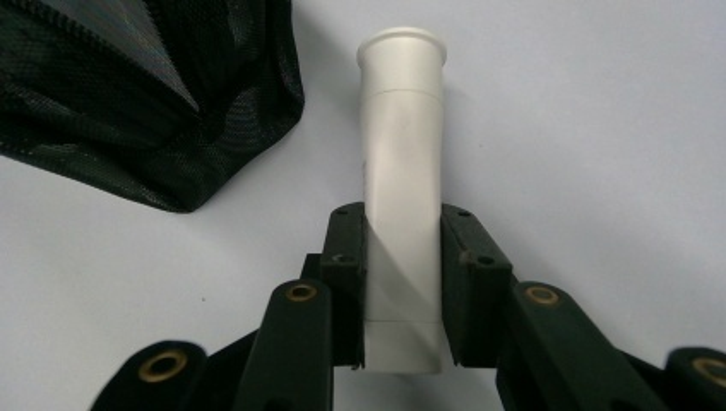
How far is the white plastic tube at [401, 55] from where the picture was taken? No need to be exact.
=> 0.09 m
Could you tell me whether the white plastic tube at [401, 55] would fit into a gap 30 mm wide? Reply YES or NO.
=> YES
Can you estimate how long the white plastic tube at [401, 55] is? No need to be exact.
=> 0.08 m
